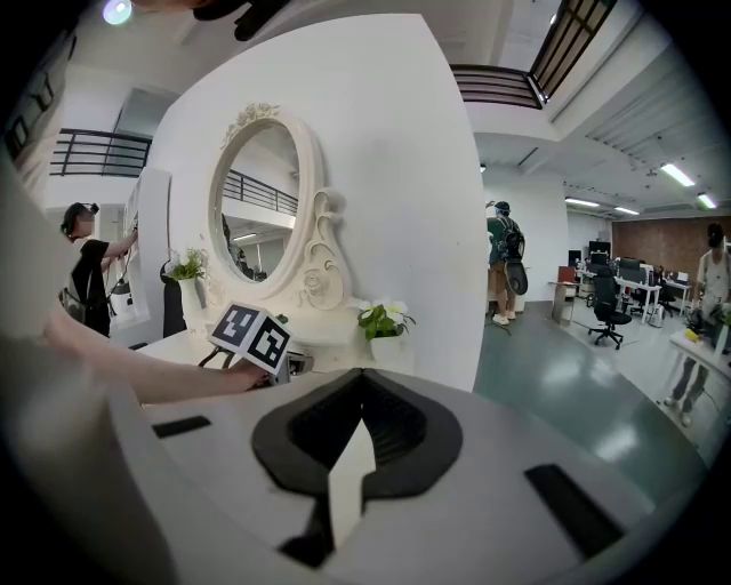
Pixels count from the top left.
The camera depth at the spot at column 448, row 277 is 0.403 m.
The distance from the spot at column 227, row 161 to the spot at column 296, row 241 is 0.534 m.
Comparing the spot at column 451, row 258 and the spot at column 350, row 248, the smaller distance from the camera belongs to the spot at column 451, row 258.
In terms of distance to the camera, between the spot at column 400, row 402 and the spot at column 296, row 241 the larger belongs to the spot at column 296, row 241.
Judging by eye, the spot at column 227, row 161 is 0.489 m from the camera.
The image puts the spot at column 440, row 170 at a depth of 0.362 m.
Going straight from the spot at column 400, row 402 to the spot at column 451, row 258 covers 0.397 m.
